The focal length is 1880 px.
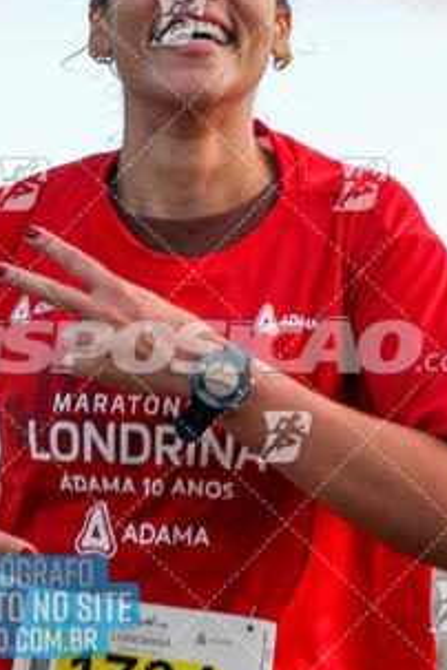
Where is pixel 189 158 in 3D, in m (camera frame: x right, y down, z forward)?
(-0.07, -0.36, 3.77)

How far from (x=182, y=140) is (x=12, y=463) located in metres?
0.73

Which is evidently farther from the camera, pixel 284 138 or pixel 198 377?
pixel 284 138

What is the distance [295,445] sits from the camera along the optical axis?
3.23m

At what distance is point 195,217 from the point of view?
3743mm

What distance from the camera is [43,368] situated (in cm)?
370

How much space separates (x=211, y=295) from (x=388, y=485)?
55 cm

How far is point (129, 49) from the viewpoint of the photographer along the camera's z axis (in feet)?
12.3

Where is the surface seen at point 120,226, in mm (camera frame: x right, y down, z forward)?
(-207, -218, 3773)

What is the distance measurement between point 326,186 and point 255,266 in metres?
0.24

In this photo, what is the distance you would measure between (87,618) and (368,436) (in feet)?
2.23

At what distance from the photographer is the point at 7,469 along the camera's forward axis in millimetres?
3675

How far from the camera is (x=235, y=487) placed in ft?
11.5

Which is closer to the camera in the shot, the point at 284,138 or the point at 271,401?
the point at 271,401

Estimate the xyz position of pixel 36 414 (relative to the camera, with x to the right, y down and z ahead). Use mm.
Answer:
(-363, 155, 3657)

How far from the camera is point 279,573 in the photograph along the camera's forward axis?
3.47m

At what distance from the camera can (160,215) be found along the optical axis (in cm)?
378

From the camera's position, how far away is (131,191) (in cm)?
385

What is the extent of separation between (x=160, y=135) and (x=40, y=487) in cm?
75

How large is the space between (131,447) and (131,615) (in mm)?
312
